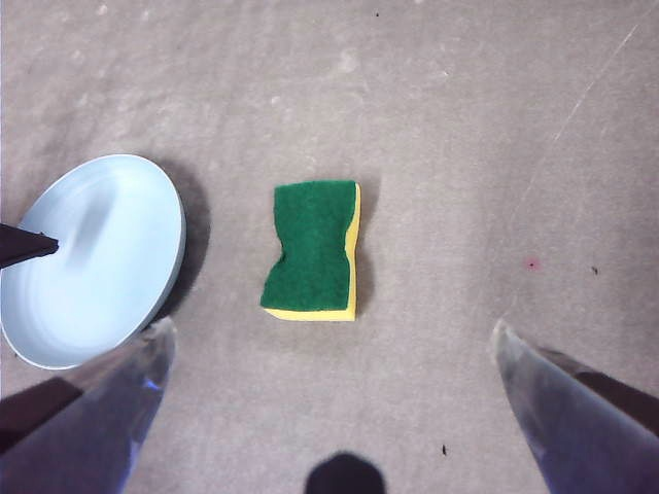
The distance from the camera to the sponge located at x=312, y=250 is 33.3 cm.
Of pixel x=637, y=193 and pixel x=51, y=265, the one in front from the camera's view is pixel x=637, y=193.
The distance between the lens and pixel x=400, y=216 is 35.8 cm.
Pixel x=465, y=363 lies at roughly 30.5 cm from the camera.
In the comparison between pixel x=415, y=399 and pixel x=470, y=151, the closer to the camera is pixel x=415, y=399.
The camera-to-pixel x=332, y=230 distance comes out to 33.9 cm.
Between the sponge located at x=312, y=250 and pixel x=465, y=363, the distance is 12.9 cm.
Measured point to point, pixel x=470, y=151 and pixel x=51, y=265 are 39.9 cm apart.
